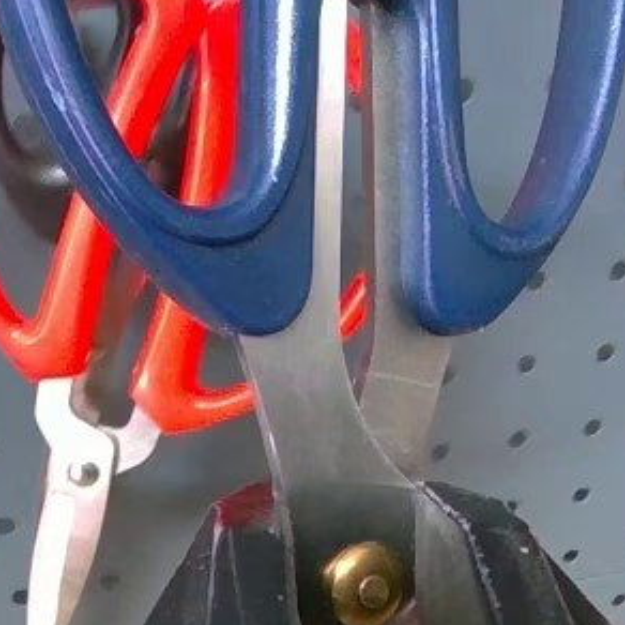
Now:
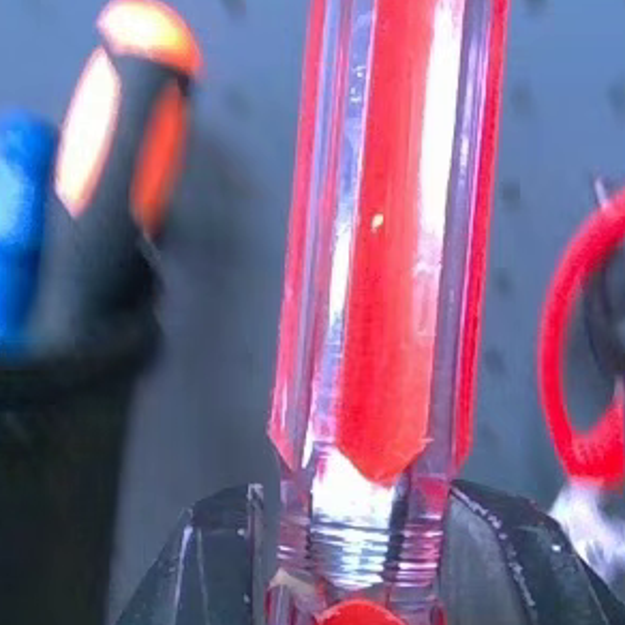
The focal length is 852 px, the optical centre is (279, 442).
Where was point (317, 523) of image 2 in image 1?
moved
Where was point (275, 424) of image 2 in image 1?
moved
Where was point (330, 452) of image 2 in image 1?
moved
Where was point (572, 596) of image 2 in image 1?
on the gripper
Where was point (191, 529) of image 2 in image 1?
on the gripper
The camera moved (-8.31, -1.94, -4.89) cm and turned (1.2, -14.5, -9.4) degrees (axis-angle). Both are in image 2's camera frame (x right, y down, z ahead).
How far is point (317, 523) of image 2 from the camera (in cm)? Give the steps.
Match in image 1: it moved, so can't triangulate
Depth by eye: about 10.0 cm
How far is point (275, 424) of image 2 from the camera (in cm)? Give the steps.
Match in image 1: it moved, so can't triangulate
Depth by eye: about 10.6 cm
